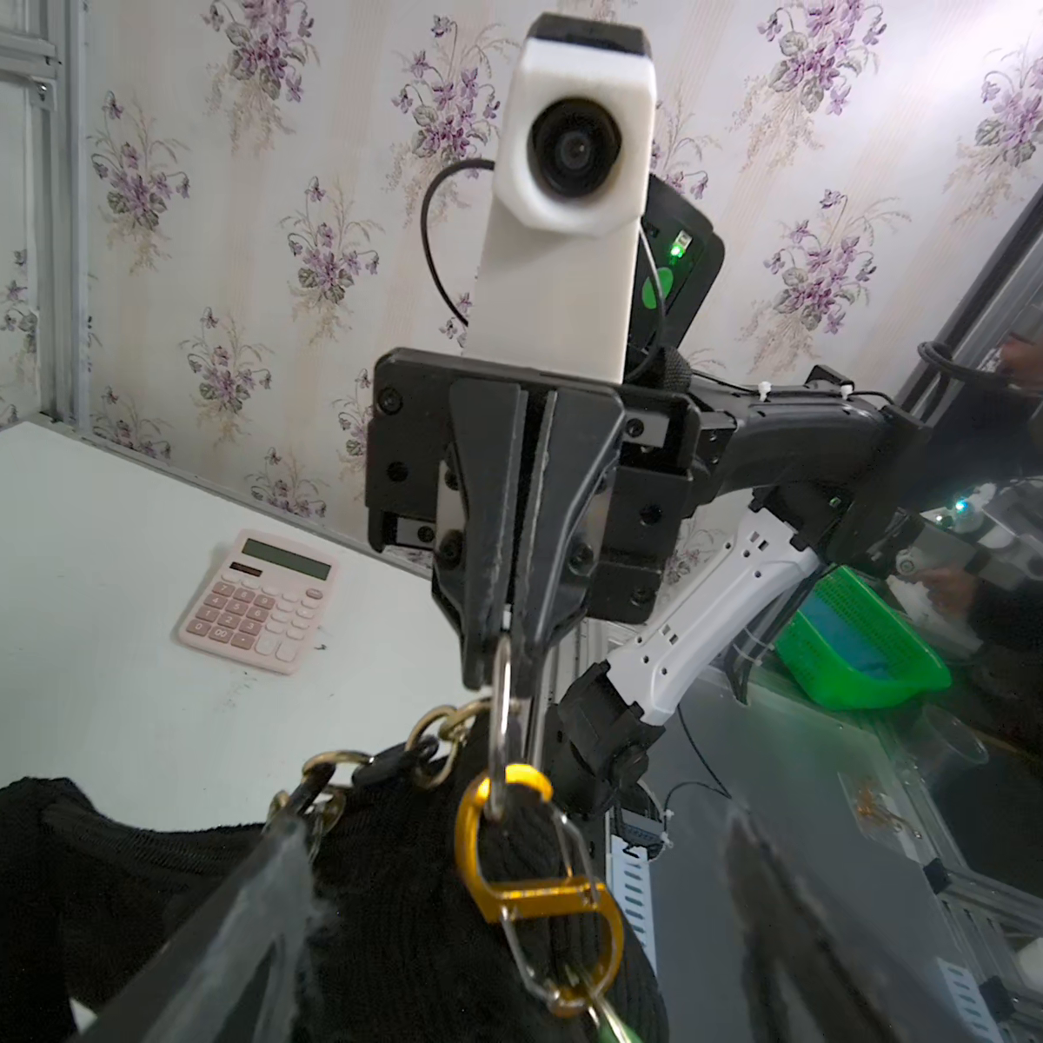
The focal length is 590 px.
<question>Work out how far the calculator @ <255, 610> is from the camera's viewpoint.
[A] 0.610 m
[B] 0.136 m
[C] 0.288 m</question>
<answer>[A]</answer>
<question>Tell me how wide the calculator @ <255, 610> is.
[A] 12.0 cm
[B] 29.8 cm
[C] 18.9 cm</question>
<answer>[A]</answer>
